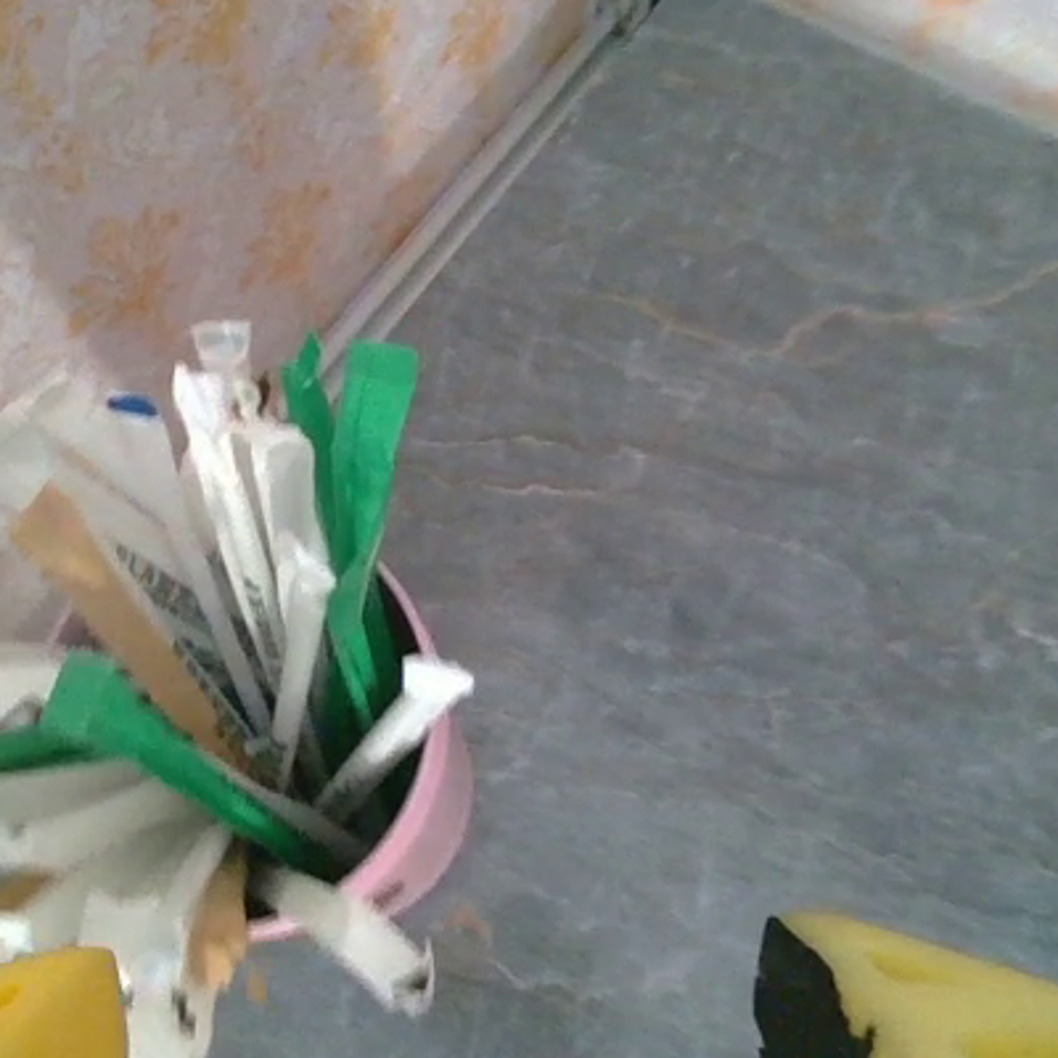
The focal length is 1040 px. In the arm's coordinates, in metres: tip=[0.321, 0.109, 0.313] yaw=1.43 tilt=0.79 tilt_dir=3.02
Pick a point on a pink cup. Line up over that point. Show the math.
Pink cup: pixel (403, 853)
Where the gripper would land: (467, 954)
Gap right in the picture ≈ -0.015 m
Gap up in the picture ≈ 0.024 m
Picture right, in the arm's axes = (cos(yaw), sin(yaw)) = (cos(1.43), sin(1.43)) = (0.140, 0.990)
Picture up, in the arm's axes = (-sin(yaw), cos(yaw)) = (-0.990, 0.140)
Move = gap right × picture right + gap up × picture up = -0.015 × (0.140, 0.990) + 0.024 × (-0.990, 0.140) = (-0.026, -0.011) m
Goal = tip + move = (0.321, 0.109) + (-0.026, -0.011) = (0.295, 0.098) m
Distance to move = √((-0.026)² + (-0.011)²) = 0.028 m
Lined up before moving (within 0.02 m)? 0.028 ≥ 0.02, so no
